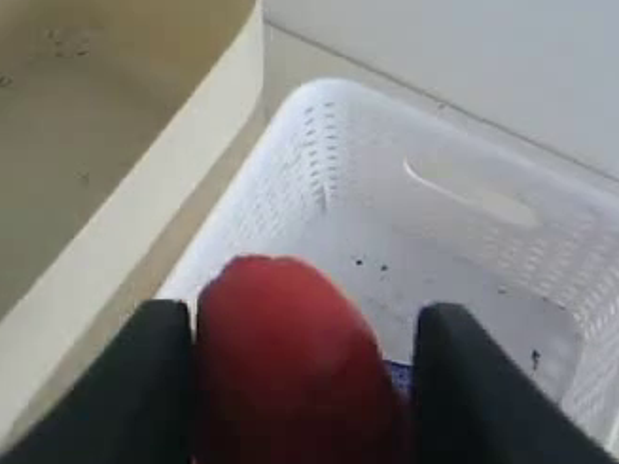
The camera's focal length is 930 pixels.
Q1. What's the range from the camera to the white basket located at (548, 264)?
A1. 368 millimetres

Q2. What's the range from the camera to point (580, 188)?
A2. 323 millimetres

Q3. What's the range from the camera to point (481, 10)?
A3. 366 millimetres

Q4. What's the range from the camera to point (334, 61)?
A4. 447 millimetres

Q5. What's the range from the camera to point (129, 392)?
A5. 92 millimetres

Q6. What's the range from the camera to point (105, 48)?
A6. 453 millimetres

